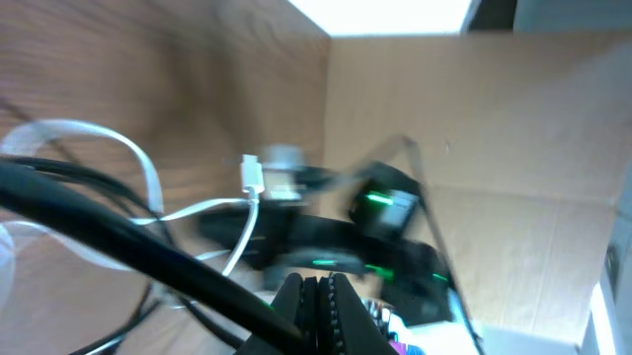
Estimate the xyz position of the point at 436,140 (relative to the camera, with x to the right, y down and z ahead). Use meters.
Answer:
(0.333, -0.105, 0.898)

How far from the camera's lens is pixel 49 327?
0.285 m

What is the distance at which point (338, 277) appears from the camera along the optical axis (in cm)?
8.7

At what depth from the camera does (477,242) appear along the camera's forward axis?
0.912 metres

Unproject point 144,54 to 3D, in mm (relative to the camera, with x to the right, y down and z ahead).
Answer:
(-189, -134, 346)

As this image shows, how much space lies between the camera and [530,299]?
894mm

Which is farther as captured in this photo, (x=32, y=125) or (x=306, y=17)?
(x=306, y=17)

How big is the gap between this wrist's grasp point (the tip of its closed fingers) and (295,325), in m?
0.028

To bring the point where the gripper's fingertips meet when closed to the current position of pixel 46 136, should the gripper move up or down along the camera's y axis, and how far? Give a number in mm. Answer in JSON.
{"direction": "up", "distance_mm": 68}

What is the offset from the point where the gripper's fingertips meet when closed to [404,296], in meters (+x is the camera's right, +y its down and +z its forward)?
(0.087, 0.085, 0.225)

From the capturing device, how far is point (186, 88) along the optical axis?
41.3 cm

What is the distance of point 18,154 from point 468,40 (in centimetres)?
91.4

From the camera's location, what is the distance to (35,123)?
25.5 centimetres

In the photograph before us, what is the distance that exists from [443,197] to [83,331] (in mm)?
854

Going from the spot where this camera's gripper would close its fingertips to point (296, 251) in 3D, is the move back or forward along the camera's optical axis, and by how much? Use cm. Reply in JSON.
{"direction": "forward", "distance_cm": 21.6}

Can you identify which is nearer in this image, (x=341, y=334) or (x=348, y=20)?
(x=341, y=334)

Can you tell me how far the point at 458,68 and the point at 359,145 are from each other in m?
0.337

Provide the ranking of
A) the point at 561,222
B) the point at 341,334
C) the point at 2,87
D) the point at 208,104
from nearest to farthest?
the point at 341,334, the point at 2,87, the point at 208,104, the point at 561,222

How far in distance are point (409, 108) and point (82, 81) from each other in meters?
0.786

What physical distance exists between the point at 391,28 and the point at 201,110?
24.03 inches

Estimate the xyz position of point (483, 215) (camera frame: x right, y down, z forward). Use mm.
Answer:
(462, 105, 893)

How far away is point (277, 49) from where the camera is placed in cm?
64.2

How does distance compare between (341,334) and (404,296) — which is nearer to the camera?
(341,334)

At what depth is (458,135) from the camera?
0.876 m

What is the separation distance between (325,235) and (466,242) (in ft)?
2.423

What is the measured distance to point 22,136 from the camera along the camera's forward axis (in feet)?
0.814

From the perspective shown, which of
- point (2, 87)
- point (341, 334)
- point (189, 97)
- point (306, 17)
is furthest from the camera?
point (306, 17)
